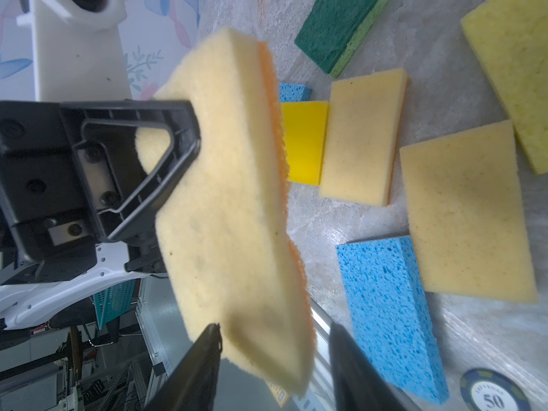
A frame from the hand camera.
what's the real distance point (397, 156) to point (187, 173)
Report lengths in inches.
Just about 8.1 inches.
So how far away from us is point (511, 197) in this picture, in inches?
Looks like 6.1 inches.
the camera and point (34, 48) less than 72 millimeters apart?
no
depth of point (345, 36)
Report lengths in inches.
9.3 inches or so.
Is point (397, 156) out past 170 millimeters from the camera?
yes
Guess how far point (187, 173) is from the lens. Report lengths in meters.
Looks like 0.090 meters.
